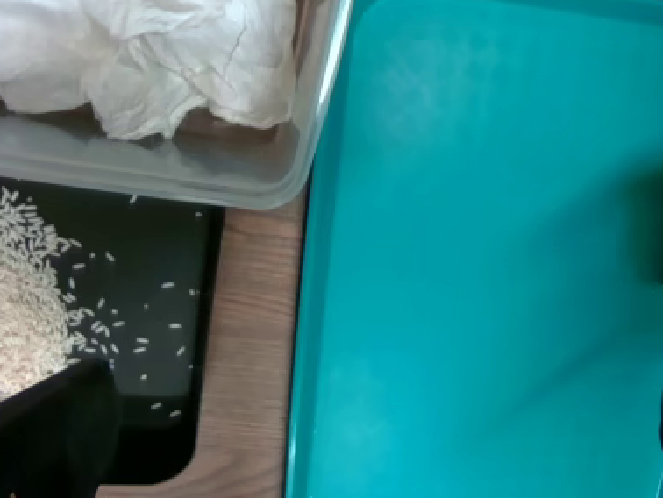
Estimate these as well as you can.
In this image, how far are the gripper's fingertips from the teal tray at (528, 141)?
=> Close to 280 millimeters.
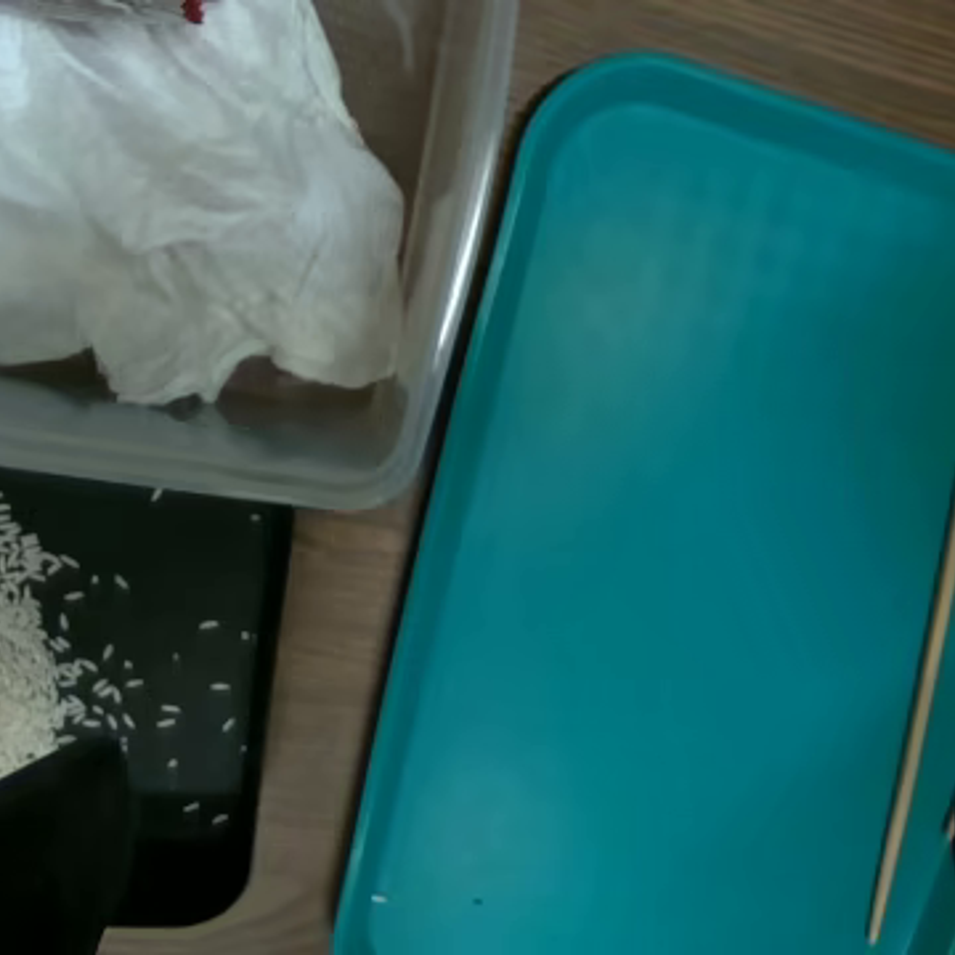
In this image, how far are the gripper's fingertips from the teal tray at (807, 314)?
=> Close to 293 millimeters.
